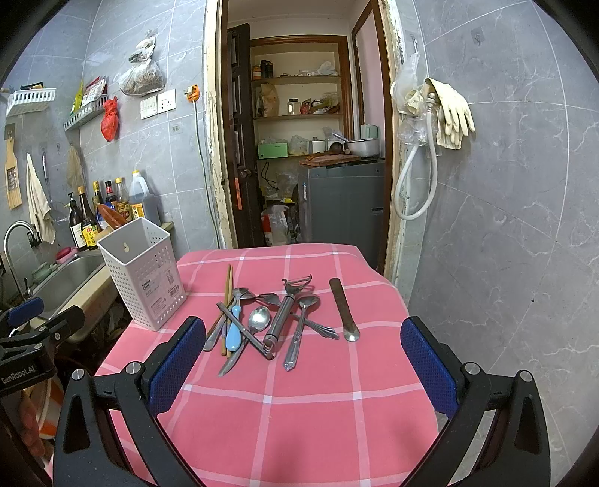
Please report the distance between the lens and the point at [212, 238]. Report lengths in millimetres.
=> 896 millimetres
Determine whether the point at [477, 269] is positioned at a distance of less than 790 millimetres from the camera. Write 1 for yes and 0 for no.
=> 1
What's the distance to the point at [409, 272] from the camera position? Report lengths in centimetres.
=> 98.8 centimetres
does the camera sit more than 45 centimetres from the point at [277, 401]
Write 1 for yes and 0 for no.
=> 0
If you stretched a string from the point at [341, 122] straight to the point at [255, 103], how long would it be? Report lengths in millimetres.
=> 793 millimetres
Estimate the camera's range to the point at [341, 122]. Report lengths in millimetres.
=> 1819 millimetres
